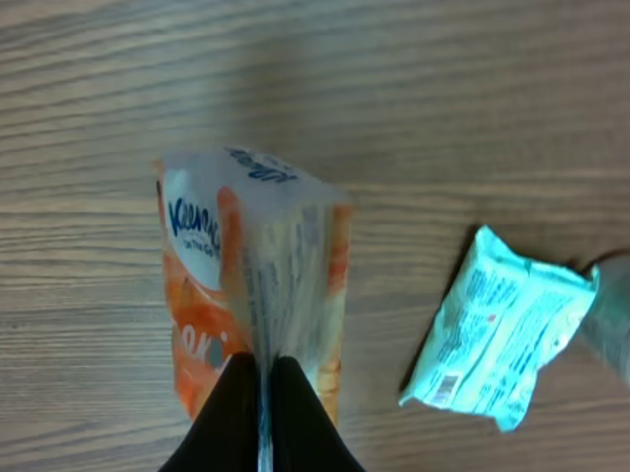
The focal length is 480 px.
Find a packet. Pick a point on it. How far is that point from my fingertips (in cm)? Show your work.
Where the fingertips would meet: pixel (268, 379), depth ≈ 9.5 cm
Packet: pixel (518, 301), depth ≈ 27.0 cm
Forward = object depth − fingertip depth = 27.0 − 9.5 = 17.5 cm
Right of the fingertips ≈ 14.1 cm
Down from the fingertips ≈ 2.1 cm
Distance = √(forward² + right² + down²) = √(17.5² + 14.1² + 2.1²) = 22.6 cm
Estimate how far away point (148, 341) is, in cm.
30.5
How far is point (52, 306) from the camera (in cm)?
29.5
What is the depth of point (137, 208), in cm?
27.5
